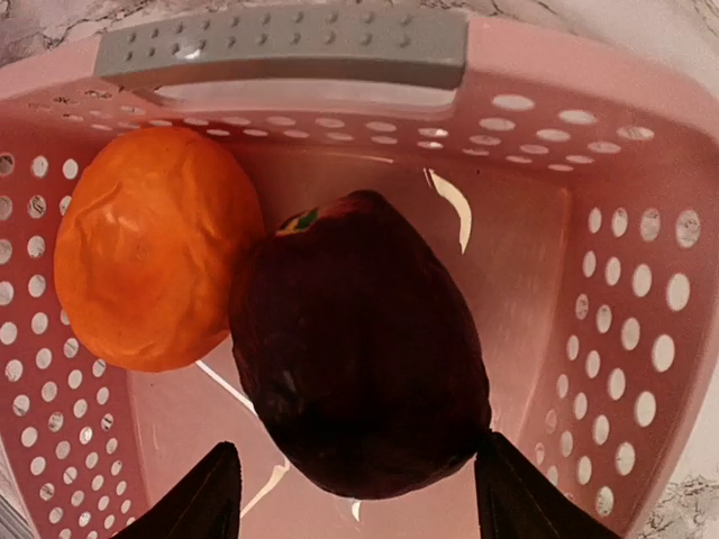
the dark purple fruit seen at 360,348 range from camera: 0.076 m
the orange ball seen at 152,247 camera depth: 0.099 m
the grey handle seen at 282,45 range from camera: 0.060 m
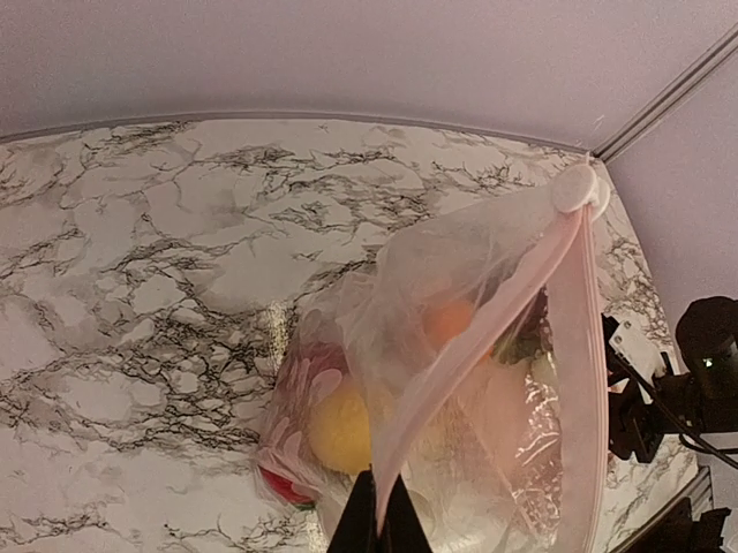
pixel 226,365 range from camera: 0.361 m
pixel 171,174 camera depth: 0.413 m
pixel 360,168 range from camera: 0.502 m
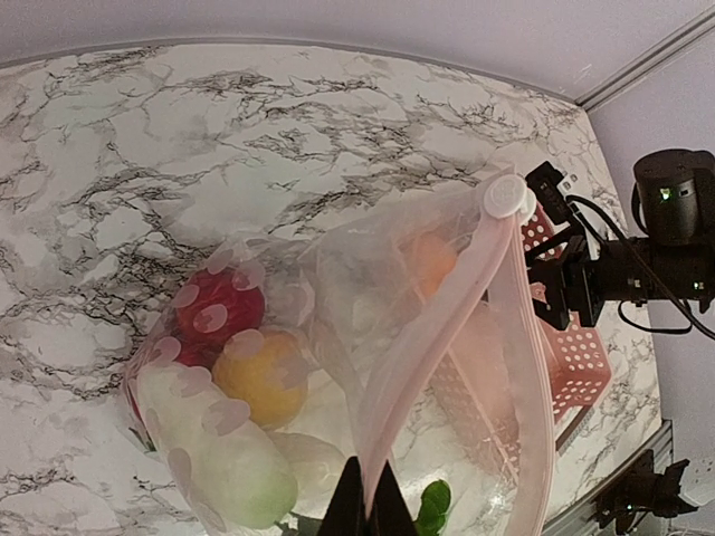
the white slider seen at 503,198 range from camera: 0.111 m
pixel 196,259 camera depth: 0.331 m
pixel 97,101 range from camera: 0.319 m
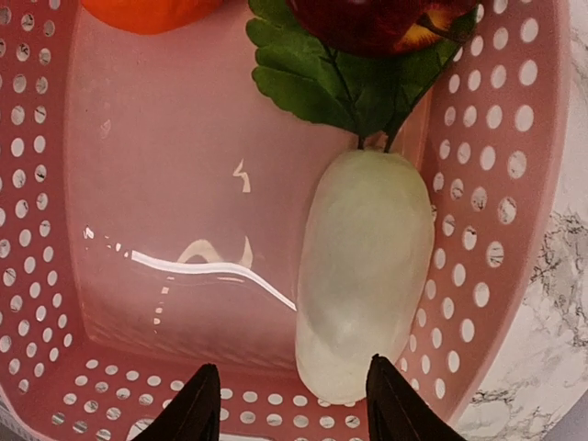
pixel 506,109 range from camera: 0.083 m
pixel 283,219 camera depth: 0.153 m
the pale vegetable seen at 365,277 range from camera: 0.108 m
